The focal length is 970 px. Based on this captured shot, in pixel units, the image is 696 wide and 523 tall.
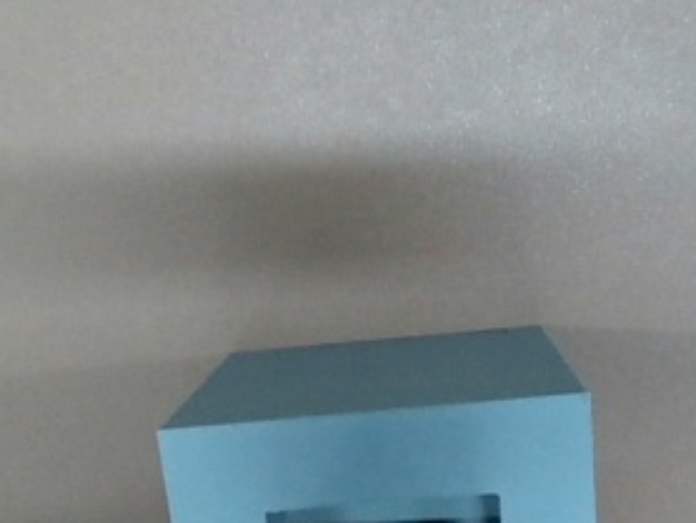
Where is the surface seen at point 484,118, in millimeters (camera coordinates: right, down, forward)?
(38, -39, 269)

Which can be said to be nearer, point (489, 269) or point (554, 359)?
point (554, 359)

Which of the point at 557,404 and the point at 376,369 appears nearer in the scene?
the point at 557,404

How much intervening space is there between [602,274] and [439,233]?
0.048m

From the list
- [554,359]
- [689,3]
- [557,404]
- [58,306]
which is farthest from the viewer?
[58,306]

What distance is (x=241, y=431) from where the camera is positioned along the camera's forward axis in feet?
0.659

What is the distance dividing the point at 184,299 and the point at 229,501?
0.089 meters

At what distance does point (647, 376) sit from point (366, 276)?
0.086 metres

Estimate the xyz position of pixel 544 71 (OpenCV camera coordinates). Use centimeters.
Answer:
(5.4, -5.1, 26.7)

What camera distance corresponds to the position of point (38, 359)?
0.285m

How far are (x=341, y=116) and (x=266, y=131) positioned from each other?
2.1cm

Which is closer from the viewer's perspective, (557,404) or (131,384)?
(557,404)

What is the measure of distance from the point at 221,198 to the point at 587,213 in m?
0.102

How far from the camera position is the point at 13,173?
0.918ft

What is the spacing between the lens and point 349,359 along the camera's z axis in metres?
0.256

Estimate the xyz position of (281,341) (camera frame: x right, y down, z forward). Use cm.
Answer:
(-1.9, 2.3, 28.1)

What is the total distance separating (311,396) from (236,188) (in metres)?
0.080

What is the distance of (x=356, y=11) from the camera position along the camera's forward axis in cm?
26.9

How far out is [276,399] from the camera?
21.9 centimetres

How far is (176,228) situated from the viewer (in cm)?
27.8

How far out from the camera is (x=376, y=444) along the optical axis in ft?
0.654

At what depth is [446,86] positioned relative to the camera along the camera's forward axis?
26.9 centimetres

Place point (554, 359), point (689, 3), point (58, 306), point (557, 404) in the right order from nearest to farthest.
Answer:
1. point (557, 404)
2. point (554, 359)
3. point (689, 3)
4. point (58, 306)
